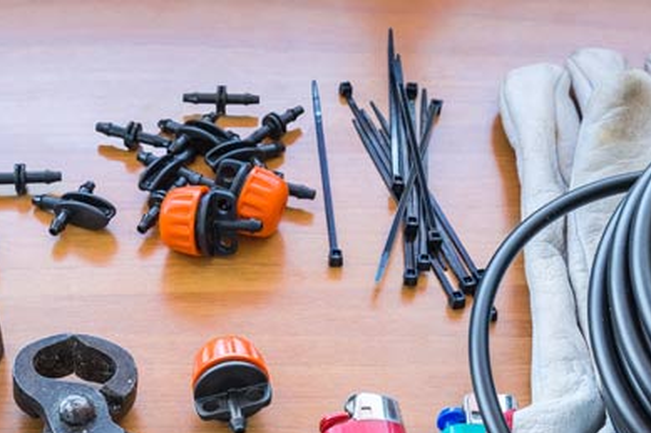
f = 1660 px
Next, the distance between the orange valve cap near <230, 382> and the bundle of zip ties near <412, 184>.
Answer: Around 126 mm.
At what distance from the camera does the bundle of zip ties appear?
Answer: Around 575 mm.
